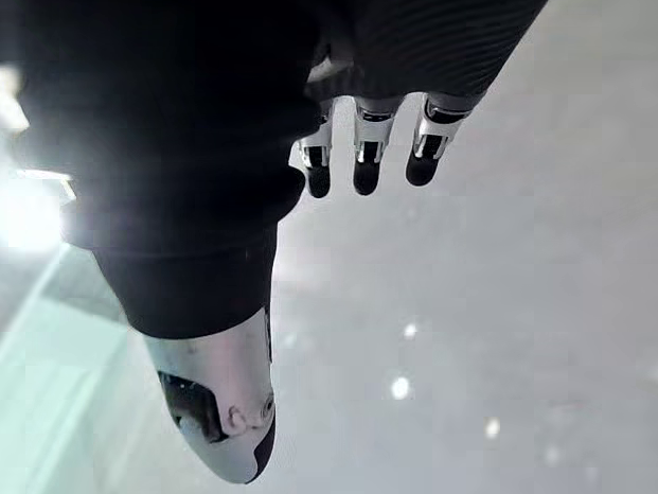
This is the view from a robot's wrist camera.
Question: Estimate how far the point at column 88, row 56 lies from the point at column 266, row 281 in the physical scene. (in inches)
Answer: 2.1 inches.

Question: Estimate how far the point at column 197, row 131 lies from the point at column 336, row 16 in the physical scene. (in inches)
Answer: 1.0 inches.

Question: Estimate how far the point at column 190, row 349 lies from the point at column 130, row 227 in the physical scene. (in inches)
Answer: 1.4 inches.

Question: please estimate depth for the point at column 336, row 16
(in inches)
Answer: 1.7 inches.

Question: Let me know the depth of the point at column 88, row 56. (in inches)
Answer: 1.3 inches.

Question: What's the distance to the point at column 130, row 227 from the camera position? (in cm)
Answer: 4.6 centimetres.

